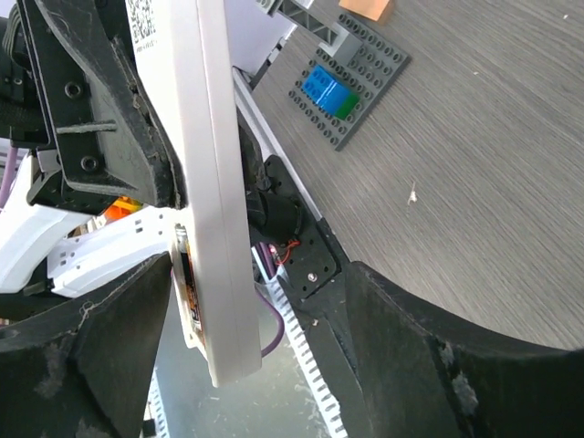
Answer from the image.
How far ahead along the tool axis is the QR label @ x=141, y=36 from the TCP in inches?
1.3 in.
Whether the QR label @ x=141, y=36 is to the gripper's right.
No.
